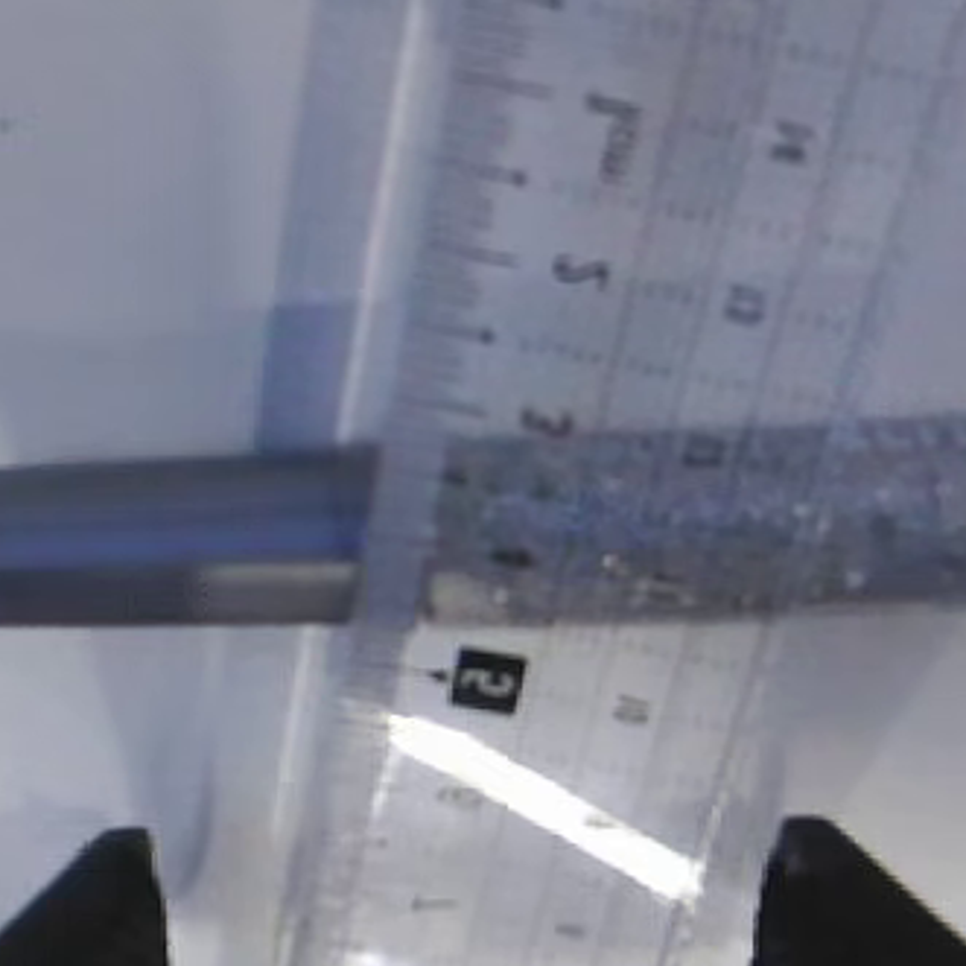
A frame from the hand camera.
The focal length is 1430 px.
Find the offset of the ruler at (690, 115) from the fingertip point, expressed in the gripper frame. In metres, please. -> Right by 0.014 metres, up by 0.062 metres and back by 0.011 metres
